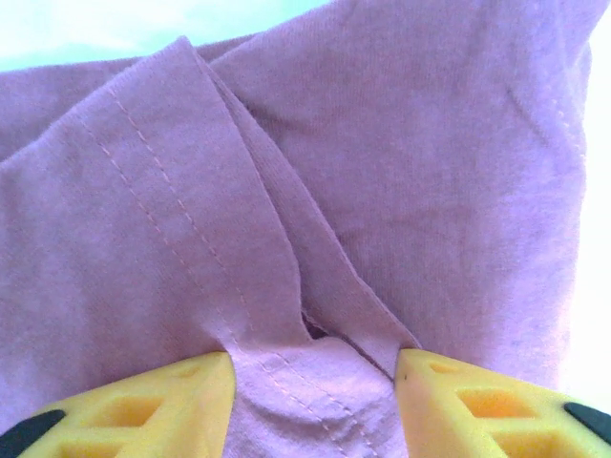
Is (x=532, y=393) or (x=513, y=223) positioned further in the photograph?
(x=513, y=223)

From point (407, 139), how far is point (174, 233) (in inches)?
2.23

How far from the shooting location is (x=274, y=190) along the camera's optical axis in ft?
0.279

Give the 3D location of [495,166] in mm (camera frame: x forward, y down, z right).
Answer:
(90, -15, 45)

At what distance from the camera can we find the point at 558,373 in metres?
0.106

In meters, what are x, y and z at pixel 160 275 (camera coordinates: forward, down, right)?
(0.084, 0.010, -0.032)

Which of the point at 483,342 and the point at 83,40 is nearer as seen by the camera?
the point at 83,40

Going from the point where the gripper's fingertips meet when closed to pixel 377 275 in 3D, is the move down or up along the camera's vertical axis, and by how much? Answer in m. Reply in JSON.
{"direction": "up", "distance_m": 0.023}

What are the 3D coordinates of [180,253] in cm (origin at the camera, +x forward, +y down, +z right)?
(8.4, 0.6, -2.8)

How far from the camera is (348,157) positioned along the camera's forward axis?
0.284ft

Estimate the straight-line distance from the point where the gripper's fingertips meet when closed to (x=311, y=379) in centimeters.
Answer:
0.3

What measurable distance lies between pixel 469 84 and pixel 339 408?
0.279 ft

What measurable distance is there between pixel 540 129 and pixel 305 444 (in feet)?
0.325

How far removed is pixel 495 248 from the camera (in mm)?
93

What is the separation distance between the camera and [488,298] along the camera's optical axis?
9.5 cm

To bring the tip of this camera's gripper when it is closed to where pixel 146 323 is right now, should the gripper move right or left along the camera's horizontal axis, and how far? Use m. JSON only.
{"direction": "left", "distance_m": 0.038}

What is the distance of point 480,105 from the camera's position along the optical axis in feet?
0.291

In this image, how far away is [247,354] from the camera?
0.092 m

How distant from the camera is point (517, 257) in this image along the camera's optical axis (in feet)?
0.307

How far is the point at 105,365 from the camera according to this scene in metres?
0.087

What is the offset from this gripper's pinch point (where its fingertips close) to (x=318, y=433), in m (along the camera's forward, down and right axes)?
(0.002, 0.018, 0.002)

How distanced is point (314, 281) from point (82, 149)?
0.059 metres

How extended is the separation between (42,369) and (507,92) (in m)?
0.126
